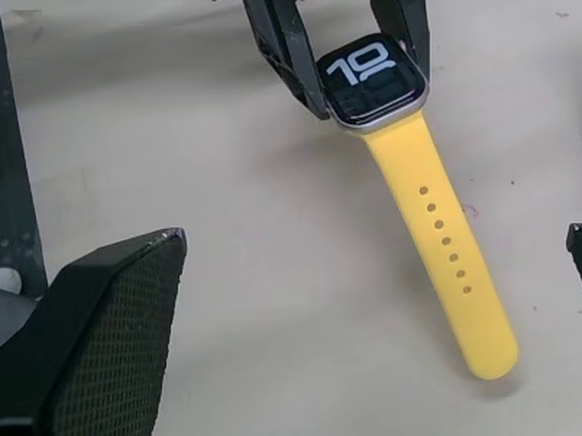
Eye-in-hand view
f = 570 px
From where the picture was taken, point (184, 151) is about 301 mm away.
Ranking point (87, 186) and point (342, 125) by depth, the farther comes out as point (87, 186).
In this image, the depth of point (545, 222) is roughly 261 mm.
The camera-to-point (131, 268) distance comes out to 79 mm.
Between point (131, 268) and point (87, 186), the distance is 231 mm.
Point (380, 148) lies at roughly 194 mm from the camera.
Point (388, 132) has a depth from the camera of 192 mm.
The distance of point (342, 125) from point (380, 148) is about 15 mm.
